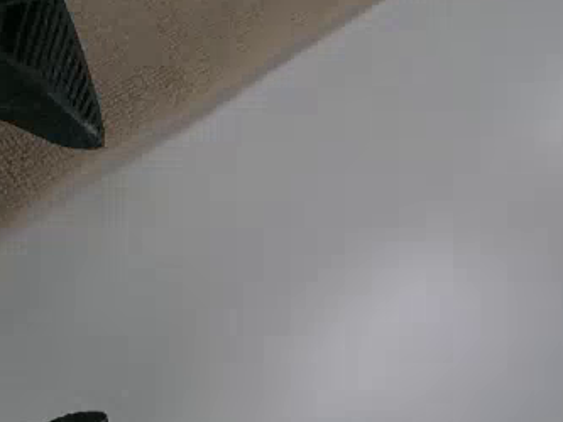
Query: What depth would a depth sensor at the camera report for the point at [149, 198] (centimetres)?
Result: 27.8
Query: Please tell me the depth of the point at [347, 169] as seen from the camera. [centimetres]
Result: 34.3
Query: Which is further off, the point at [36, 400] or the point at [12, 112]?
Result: point at [36, 400]
